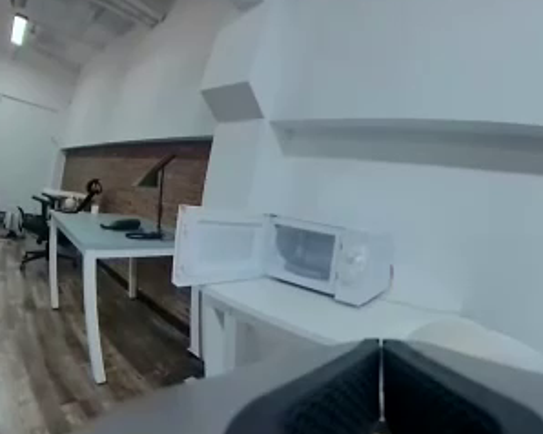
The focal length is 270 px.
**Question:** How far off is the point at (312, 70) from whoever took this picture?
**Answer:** 1.28 m

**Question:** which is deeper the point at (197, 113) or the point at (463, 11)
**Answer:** the point at (197, 113)

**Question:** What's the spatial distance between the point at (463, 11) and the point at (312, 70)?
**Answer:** 0.76 m

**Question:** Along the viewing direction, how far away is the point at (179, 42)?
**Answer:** 2.36 m

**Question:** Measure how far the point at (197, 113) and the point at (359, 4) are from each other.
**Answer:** 1.27 m

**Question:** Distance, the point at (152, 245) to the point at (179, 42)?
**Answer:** 1.83 m

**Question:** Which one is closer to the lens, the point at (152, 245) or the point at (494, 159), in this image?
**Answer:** the point at (494, 159)

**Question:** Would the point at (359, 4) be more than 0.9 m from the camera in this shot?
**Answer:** yes

